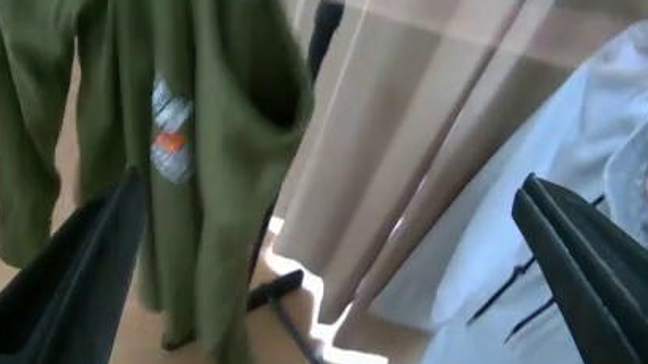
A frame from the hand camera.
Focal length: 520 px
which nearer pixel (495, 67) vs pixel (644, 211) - pixel (644, 211)
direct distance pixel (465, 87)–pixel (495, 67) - 5.7 centimetres
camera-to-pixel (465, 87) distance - 71.3 centimetres
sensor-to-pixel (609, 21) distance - 60.4 centimetres
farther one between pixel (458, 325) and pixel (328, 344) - pixel (328, 344)
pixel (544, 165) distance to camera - 59.7 centimetres
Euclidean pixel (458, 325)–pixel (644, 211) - 26.9 centimetres
